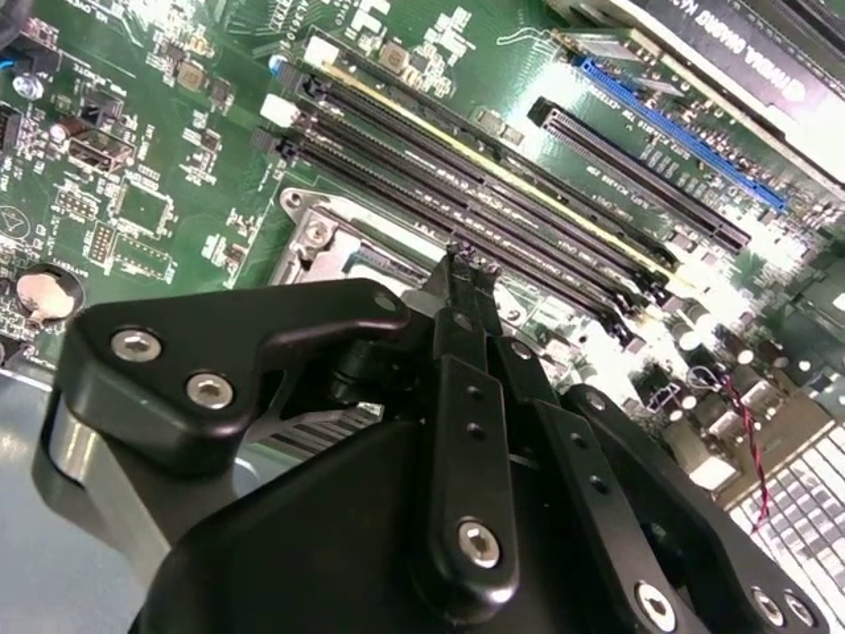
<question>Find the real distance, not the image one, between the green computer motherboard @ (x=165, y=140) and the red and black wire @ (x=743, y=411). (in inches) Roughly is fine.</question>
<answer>~9 inches</answer>
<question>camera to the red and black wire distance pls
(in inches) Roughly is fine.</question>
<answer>I'd estimate 8 inches.</answer>
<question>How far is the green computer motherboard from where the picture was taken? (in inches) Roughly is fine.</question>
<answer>It's 7 inches away.</answer>
